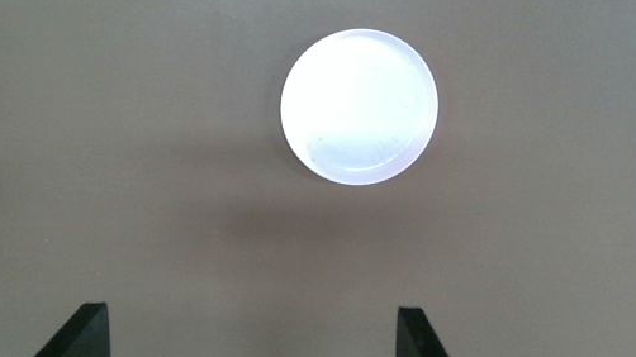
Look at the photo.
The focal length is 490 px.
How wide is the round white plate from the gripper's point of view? 18.5 cm.
